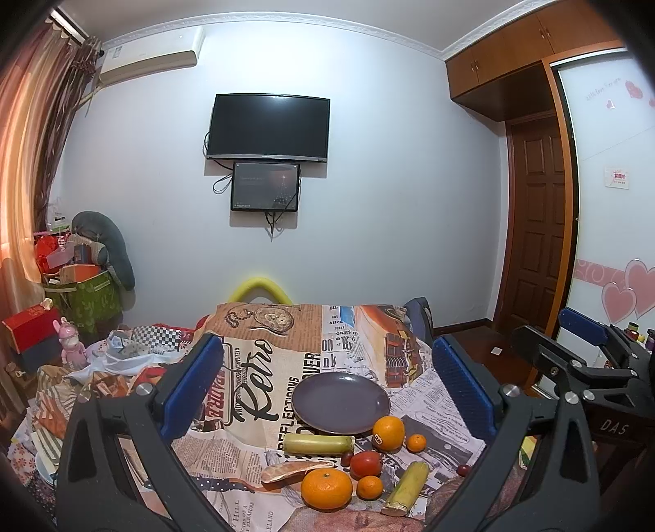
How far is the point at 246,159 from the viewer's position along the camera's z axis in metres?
1.32

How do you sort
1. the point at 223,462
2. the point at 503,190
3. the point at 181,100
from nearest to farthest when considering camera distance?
the point at 223,462, the point at 181,100, the point at 503,190

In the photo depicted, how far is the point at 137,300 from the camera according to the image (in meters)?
1.34

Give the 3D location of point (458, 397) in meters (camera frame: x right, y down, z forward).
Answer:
(0.056, 0.058, 0.087)

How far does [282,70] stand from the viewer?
1.29 meters

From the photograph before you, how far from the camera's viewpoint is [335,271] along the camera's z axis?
64.59 inches

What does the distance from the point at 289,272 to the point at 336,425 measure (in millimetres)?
1234

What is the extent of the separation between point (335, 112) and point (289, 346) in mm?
1457

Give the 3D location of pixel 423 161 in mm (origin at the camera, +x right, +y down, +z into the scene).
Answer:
(696, -745, 1647)

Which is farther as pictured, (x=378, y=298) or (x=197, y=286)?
(x=378, y=298)

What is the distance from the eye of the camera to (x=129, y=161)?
3.818 feet

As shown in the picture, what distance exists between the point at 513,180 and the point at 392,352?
210.2 cm

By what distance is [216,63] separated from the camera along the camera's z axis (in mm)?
1171

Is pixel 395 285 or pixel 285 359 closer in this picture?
pixel 285 359

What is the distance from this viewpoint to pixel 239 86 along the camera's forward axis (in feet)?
4.12

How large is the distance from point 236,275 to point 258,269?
0.14m

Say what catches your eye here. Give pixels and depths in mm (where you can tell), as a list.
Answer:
- smaller screen [266,187]: 1365 mm
- green box [87,301]
- floor [487,348]: 1712 mm
- brown wooden door [535,230]: 1559 mm
- pale wall [369,184]: 1584 mm
- air conditioner [152,57]

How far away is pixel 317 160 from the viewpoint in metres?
1.42
